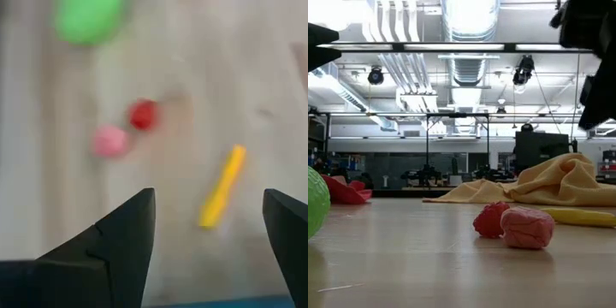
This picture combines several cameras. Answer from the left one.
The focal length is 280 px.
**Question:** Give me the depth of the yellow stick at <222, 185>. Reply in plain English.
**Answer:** Depth: 19.8 cm.

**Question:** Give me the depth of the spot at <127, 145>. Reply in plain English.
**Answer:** Depth: 25.2 cm.

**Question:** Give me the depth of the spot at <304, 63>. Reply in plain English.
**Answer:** Depth: 20.0 cm.

